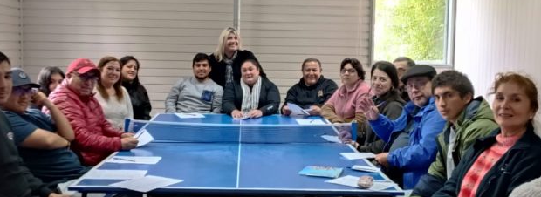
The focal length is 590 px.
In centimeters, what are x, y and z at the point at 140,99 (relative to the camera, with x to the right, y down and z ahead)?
(-135, 1, 608)

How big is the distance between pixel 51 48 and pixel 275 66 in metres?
2.87

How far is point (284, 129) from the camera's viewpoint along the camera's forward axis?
15.1ft

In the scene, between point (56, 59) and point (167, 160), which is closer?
point (167, 160)

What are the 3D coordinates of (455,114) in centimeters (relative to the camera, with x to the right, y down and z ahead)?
(96, 8, 308)

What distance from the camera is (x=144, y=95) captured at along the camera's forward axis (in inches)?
243

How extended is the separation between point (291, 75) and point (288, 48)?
0.35 m

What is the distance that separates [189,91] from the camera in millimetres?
6252

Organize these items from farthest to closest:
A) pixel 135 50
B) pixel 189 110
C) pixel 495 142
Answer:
1. pixel 135 50
2. pixel 189 110
3. pixel 495 142

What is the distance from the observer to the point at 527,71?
5.28 meters

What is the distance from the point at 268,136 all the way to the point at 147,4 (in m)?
3.57

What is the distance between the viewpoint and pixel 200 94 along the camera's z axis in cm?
622

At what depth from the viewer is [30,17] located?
7.34 meters

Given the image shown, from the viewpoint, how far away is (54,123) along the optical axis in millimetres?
3851

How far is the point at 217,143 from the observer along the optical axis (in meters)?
4.46

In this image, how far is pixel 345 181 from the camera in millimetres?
3149

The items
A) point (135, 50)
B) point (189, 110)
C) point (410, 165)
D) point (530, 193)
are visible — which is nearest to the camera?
point (530, 193)

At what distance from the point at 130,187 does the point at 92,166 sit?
4.26ft

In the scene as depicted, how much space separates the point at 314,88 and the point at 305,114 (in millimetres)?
500

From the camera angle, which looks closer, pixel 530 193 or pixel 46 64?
pixel 530 193

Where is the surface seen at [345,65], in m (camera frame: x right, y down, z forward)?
(0.72, -0.31, 5.57)

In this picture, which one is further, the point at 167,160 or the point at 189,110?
the point at 189,110

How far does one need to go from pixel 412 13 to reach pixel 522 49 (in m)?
2.34
